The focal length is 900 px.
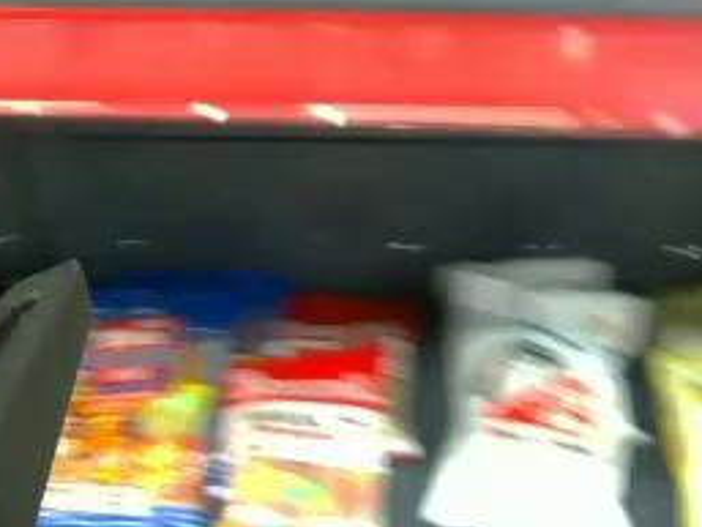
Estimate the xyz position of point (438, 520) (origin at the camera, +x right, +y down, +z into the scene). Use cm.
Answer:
(6.3, 18.9, 64.1)

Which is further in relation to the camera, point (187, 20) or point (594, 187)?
point (594, 187)

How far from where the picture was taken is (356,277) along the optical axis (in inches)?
33.25

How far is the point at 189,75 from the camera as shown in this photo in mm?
353

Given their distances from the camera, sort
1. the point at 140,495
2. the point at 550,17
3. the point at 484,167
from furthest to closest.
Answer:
the point at 484,167, the point at 140,495, the point at 550,17

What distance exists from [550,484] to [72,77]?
0.451m

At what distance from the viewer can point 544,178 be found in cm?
76.8

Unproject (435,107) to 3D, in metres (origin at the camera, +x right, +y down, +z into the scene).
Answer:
(0.033, -0.060, 0.355)

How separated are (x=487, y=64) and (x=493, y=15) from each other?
0.018 m

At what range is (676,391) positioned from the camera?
71.3 cm

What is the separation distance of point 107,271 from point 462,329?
346 millimetres

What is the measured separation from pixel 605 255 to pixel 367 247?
21.7 cm

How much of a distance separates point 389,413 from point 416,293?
17.4 cm

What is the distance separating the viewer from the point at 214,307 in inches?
30.71

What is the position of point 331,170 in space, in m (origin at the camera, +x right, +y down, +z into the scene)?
(-0.017, -0.078, 0.773)

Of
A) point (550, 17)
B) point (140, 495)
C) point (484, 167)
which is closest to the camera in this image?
point (550, 17)

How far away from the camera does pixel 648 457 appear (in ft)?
2.247

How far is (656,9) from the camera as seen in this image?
341 millimetres

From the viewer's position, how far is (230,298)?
79.4cm

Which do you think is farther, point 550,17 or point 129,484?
point 129,484

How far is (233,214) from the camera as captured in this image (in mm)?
806

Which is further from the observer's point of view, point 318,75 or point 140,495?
point 140,495

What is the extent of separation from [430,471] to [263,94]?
40.5cm
